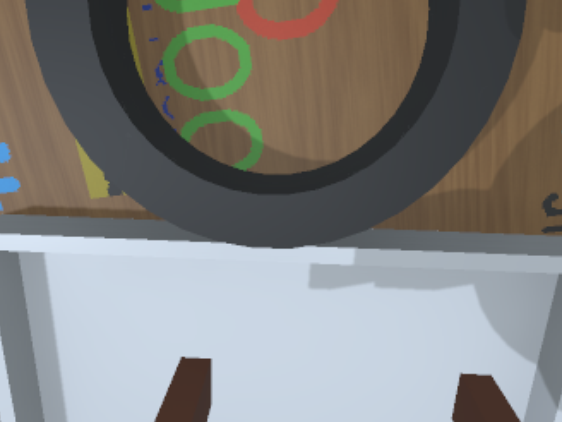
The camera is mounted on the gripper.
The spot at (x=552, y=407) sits 0.133 meters from the camera.
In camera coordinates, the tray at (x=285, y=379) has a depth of 0.147 meters.
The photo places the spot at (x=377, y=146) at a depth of 0.116 meters.
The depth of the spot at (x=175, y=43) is 0.124 meters.
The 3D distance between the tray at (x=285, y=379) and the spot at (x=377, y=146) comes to 0.079 meters.
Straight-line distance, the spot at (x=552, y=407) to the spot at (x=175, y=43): 0.145 meters.
